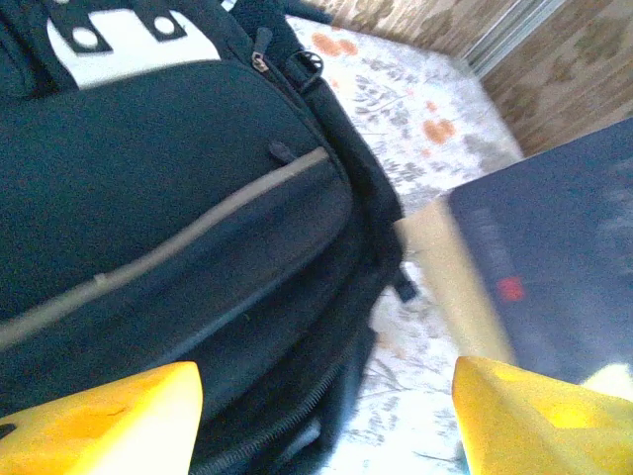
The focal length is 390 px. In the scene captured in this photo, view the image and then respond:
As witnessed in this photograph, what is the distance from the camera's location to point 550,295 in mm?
129

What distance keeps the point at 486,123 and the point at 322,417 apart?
0.568 m

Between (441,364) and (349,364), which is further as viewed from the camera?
(441,364)

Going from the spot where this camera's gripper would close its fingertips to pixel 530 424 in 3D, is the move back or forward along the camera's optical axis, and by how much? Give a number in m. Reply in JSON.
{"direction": "back", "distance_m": 0.032}

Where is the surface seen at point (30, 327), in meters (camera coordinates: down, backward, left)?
(0.037, -0.156, 0.119)

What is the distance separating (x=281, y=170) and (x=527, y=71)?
63.5 cm

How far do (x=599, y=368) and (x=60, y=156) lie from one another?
0.818 ft

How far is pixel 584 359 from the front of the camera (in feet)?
0.418

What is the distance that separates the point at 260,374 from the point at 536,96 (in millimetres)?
705

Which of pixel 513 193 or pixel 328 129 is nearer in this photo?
pixel 513 193

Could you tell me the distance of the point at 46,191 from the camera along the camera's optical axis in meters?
0.183

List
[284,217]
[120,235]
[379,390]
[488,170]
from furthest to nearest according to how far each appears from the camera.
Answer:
[488,170]
[379,390]
[284,217]
[120,235]

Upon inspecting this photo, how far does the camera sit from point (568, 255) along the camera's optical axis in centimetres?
13.1

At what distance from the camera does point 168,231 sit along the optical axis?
0.202 m

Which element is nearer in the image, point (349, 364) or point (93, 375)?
point (93, 375)

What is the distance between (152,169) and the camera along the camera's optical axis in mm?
212

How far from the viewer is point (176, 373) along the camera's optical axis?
8.2 cm

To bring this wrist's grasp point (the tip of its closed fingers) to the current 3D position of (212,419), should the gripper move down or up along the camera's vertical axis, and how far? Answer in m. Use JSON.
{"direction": "down", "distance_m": 0.053}

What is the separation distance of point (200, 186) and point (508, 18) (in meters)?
0.687

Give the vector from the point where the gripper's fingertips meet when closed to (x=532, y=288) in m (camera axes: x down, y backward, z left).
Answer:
(-0.017, -0.036, -0.070)

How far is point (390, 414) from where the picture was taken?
0.958 ft

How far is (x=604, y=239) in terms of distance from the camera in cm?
13.2

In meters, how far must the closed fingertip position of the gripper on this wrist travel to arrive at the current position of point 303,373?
0.115

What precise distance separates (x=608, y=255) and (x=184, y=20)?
1.019 ft

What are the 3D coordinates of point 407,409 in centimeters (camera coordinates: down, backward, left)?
(13.5, -30.2, -6.9)

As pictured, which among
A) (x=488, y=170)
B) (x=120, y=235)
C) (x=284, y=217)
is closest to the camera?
(x=120, y=235)

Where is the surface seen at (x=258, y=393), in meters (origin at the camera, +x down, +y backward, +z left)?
(0.079, -0.195, 0.031)
